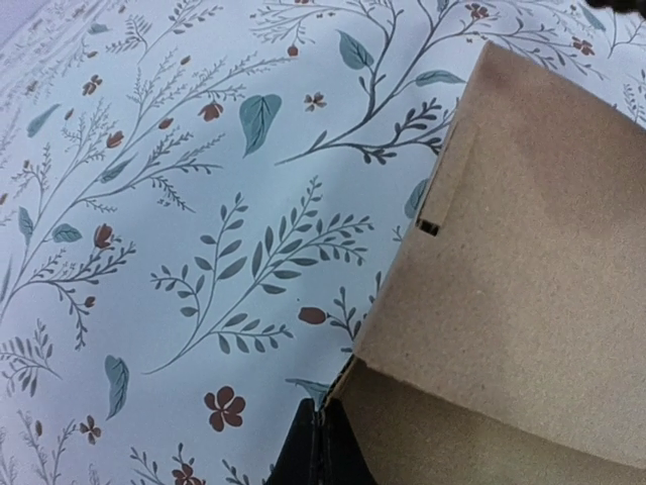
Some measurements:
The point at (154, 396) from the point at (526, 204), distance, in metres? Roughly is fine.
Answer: 0.14 m.
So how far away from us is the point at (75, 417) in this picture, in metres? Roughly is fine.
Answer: 0.11 m.
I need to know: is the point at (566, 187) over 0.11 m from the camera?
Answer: No.
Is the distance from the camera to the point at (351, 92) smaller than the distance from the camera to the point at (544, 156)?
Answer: No.
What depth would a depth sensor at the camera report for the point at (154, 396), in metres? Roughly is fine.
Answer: 0.11 m.
